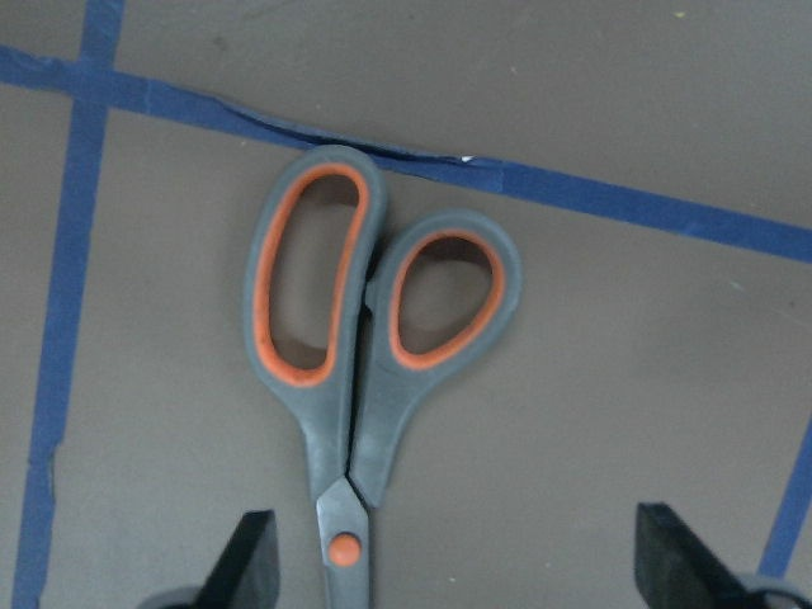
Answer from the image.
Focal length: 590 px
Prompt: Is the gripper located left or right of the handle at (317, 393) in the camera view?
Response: Right

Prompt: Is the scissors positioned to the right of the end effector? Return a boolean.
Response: False

